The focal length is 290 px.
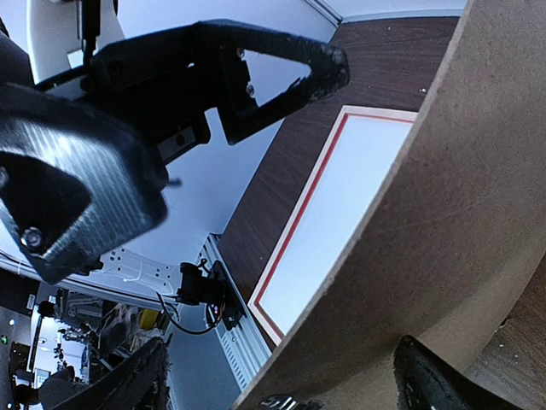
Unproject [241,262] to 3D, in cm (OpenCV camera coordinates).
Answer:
(-8.4, 13.8, 66.3)

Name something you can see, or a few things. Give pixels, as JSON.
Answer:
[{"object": "board", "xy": [444, 214]}]

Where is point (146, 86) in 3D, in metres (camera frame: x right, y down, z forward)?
(-0.058, -0.052, 0.113)

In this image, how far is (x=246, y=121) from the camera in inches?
5.37

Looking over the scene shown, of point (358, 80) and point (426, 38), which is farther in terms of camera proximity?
point (358, 80)

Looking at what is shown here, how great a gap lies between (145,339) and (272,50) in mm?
1075

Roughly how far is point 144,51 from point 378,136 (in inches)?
16.26

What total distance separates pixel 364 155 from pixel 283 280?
0.864 feet

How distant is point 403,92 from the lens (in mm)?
438

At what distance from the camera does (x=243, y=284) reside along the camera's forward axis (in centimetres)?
62.9

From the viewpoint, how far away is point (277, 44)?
10.2 centimetres

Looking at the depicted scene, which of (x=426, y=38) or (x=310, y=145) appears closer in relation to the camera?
(x=426, y=38)

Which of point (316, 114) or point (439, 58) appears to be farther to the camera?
point (316, 114)

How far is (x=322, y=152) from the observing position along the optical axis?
0.538 m

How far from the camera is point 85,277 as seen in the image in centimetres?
71.3

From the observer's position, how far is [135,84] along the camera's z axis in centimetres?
10.7

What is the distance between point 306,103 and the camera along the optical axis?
0.112 metres

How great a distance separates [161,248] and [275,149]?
42.9 centimetres
